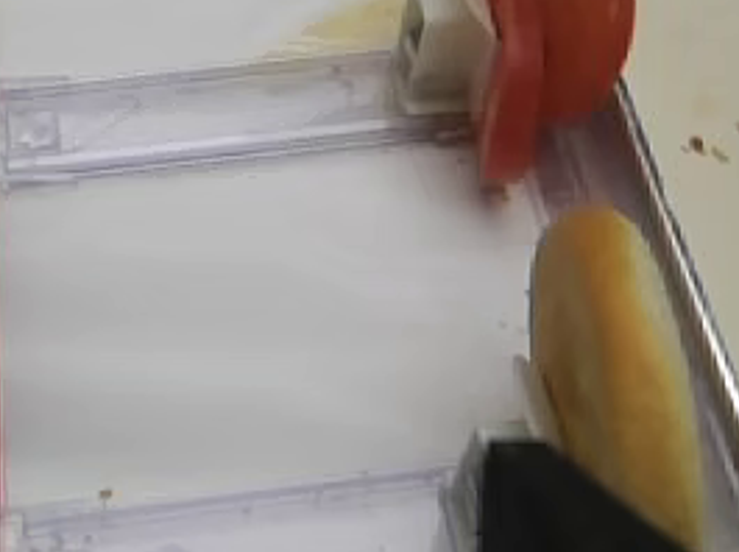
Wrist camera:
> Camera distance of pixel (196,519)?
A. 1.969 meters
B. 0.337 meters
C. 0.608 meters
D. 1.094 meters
B
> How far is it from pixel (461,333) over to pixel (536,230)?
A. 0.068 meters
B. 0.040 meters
B
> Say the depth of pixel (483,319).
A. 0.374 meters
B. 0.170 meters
A
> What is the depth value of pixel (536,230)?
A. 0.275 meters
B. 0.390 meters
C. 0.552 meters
B
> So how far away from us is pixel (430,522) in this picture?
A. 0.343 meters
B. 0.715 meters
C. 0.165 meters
A
